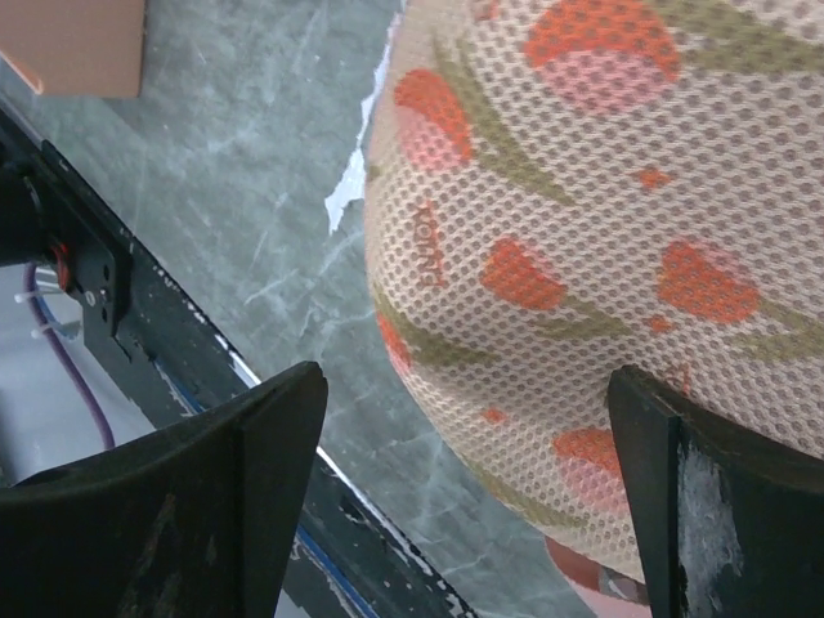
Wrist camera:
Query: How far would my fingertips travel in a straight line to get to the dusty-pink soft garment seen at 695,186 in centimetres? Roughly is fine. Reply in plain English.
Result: Close to 7 centimetres.
